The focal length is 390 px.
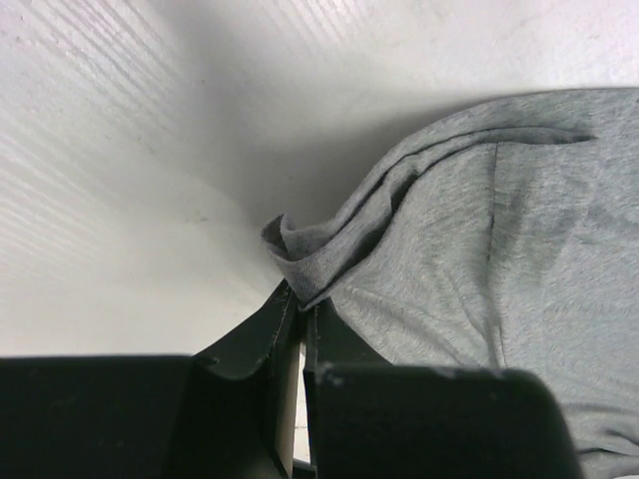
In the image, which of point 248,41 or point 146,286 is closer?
point 248,41

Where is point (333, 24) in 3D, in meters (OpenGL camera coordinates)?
(0.005, 0.066, -0.118)

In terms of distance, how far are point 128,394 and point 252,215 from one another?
128 mm

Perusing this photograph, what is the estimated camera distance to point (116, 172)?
0.438ft

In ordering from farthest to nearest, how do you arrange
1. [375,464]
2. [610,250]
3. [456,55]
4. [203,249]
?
1. [610,250]
2. [203,249]
3. [456,55]
4. [375,464]

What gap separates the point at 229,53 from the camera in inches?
4.61

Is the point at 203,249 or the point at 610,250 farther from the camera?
the point at 610,250

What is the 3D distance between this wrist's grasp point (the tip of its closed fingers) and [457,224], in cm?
7.1

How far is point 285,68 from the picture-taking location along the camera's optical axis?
12.3cm

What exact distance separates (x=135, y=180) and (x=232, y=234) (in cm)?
4.2

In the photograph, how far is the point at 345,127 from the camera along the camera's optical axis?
0.14 metres

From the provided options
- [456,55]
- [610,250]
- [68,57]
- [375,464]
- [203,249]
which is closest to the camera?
[375,464]

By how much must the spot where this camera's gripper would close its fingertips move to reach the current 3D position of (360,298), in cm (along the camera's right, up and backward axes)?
(2.4, -0.7, -2.2)

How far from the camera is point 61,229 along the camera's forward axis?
14.3 centimetres

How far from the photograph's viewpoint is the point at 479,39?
0.426 feet

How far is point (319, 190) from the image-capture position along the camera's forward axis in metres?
0.15

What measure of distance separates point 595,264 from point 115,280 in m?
0.24

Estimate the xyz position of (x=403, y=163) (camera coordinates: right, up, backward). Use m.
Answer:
(0.030, 0.028, -0.134)

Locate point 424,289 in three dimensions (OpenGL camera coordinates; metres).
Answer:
(0.050, -0.021, -0.182)

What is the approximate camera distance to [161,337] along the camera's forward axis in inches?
7.56

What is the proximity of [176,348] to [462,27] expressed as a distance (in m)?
0.19

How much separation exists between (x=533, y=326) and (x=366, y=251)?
0.14 meters

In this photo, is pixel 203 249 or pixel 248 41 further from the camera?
pixel 203 249

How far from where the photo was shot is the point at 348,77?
0.13 m

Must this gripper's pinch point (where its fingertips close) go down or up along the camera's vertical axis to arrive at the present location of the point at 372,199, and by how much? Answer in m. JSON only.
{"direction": "up", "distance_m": 0.033}

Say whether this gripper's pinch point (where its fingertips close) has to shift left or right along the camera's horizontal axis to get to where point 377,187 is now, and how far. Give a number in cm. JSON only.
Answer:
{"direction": "right", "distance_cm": 2.6}
